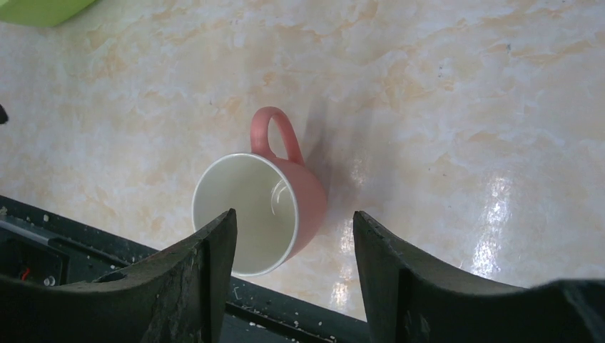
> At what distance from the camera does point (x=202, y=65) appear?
33.9 cm.
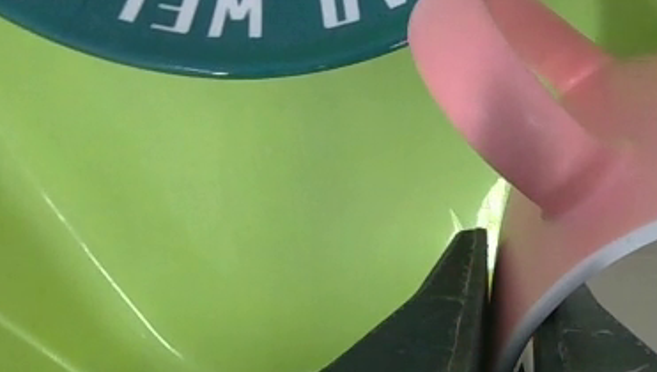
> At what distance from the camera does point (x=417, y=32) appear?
11.7 cm.
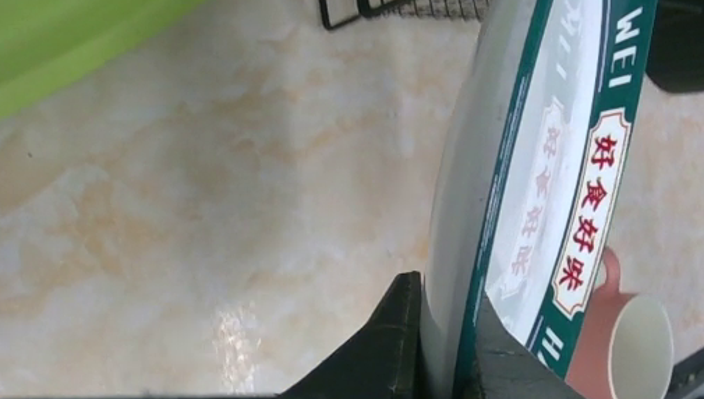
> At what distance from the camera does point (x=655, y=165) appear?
57.8 cm.
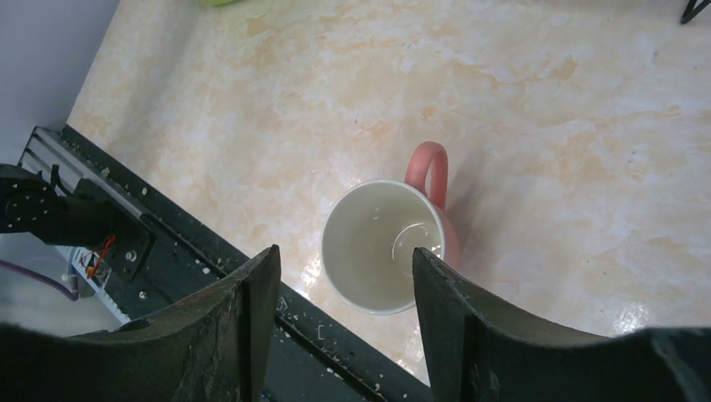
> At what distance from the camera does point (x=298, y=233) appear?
36.9 cm.
